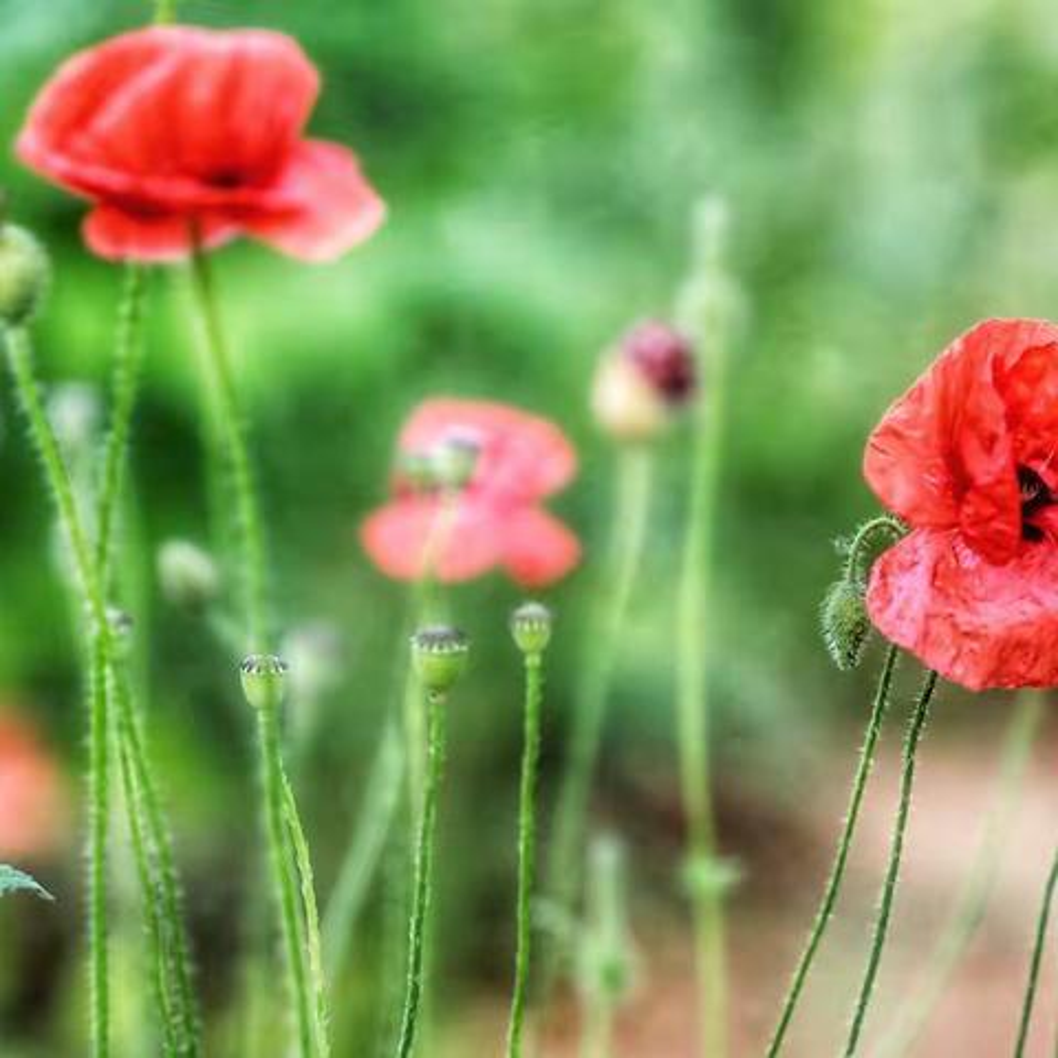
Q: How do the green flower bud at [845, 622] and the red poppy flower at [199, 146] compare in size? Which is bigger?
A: the red poppy flower
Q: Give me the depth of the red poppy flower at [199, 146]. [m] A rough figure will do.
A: 0.68 metres
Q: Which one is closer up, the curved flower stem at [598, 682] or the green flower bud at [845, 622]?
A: the green flower bud
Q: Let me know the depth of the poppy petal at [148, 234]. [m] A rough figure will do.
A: 0.69 metres
